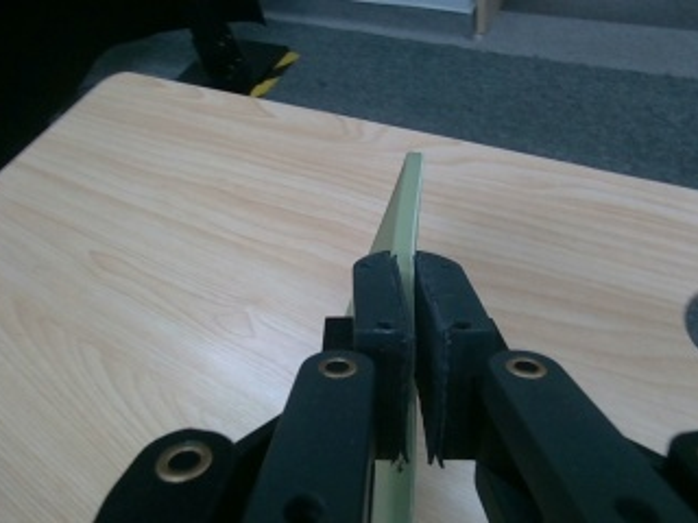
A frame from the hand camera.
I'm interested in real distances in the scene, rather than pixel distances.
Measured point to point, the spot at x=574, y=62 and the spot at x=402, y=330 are one hundred thirty-eight centimetres apart.
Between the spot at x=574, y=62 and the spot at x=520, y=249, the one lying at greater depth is the spot at x=574, y=62.
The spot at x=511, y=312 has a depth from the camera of twenty-six centimetres.
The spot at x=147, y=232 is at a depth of thirty-five centimetres.
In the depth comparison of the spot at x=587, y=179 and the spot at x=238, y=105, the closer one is the spot at x=587, y=179.
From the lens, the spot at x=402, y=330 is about eight centimetres away.
